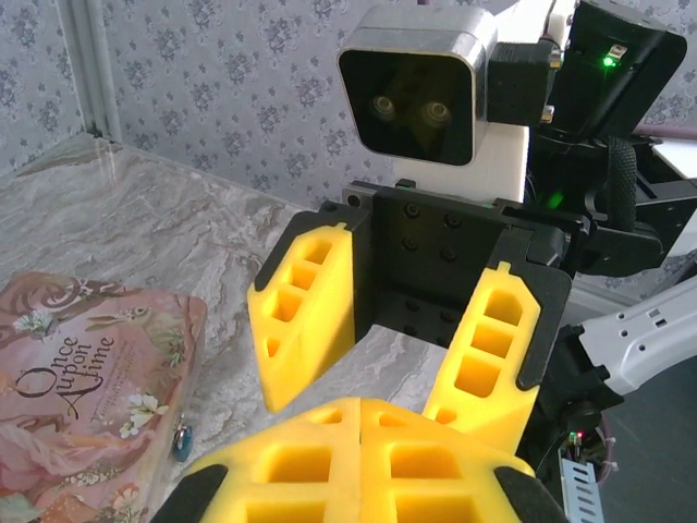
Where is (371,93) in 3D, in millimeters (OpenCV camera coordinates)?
(6, -51, 130)

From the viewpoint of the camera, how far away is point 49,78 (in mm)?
642

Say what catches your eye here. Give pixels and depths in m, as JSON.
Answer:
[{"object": "pink box", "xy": [87, 403], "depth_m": 0.333}, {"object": "tiny blue-teal padlock", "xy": [183, 440], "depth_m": 0.369}]

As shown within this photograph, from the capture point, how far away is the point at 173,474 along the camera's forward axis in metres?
0.386

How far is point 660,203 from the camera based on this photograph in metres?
0.223

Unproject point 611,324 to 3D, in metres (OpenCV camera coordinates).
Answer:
(0.239, 0.057, 0.393)

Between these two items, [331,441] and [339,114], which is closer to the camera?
[331,441]

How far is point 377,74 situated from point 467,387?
0.094 metres

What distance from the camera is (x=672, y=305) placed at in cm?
36.8

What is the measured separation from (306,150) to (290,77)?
118 millimetres

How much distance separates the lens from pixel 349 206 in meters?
0.165

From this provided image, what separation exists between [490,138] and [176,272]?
0.498 metres

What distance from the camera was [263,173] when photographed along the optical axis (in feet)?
2.502

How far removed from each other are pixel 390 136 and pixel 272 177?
2.137 feet

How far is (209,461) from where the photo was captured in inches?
2.55

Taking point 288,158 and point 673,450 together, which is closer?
point 673,450

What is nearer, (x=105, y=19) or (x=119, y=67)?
(x=105, y=19)

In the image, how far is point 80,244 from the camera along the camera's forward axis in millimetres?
546
